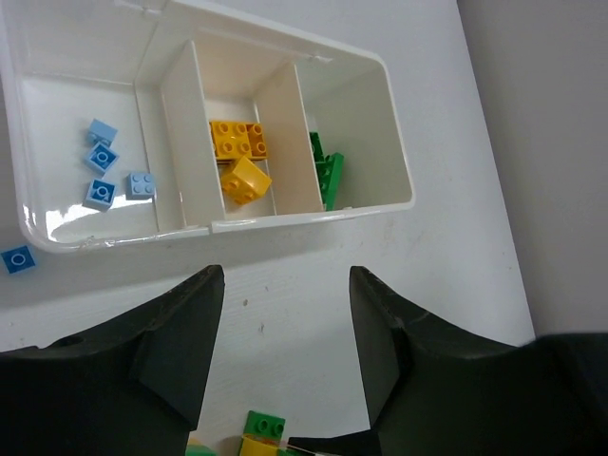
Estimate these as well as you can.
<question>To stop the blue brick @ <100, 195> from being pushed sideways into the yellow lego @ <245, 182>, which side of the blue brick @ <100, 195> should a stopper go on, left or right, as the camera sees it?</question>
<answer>right</answer>
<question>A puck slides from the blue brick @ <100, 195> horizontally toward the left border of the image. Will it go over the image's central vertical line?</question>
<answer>no</answer>
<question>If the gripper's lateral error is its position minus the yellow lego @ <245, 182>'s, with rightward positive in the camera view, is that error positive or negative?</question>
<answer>positive</answer>
